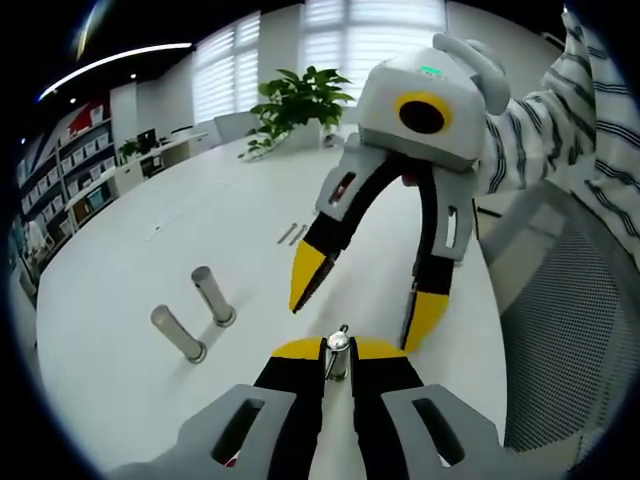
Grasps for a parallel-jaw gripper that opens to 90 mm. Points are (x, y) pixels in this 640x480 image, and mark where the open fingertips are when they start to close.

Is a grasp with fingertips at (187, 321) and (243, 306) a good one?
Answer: No

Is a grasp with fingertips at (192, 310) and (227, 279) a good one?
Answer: Yes

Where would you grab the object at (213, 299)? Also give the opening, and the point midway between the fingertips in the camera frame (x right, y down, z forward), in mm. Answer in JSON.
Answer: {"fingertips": [[195, 307], [230, 286]], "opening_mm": 42, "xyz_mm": [-113, 48, 170]}

